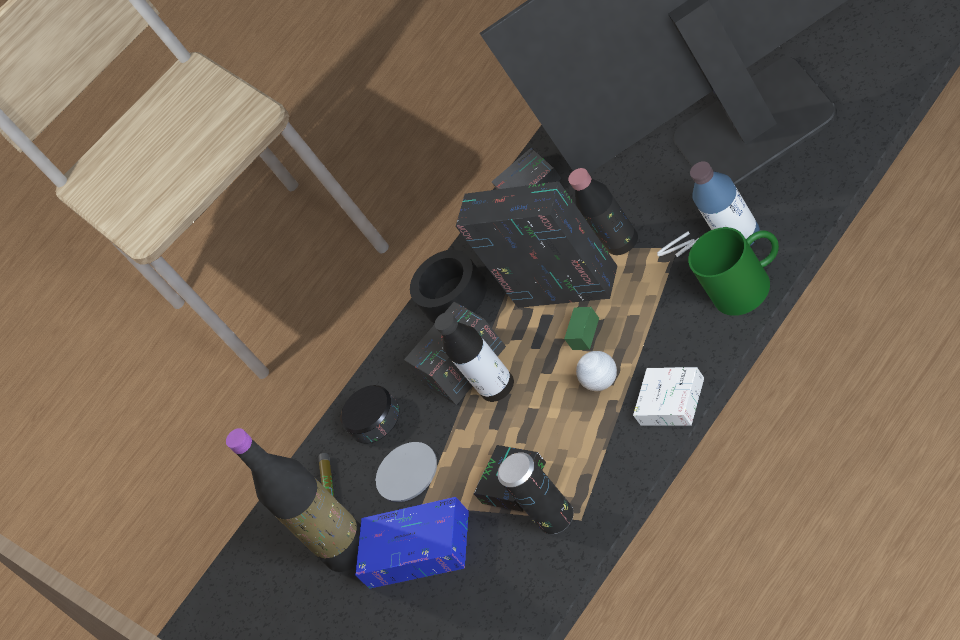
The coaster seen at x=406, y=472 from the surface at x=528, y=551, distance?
1 ft
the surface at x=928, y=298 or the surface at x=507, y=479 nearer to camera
the surface at x=507, y=479
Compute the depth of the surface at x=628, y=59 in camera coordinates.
10 ft
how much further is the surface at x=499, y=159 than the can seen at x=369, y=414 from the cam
5 ft
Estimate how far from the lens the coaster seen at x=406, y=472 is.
10 ft
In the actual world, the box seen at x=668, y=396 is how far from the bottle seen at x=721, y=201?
1 ft
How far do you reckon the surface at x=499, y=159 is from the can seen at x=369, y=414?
5 ft
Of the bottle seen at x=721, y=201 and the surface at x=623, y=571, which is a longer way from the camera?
the surface at x=623, y=571
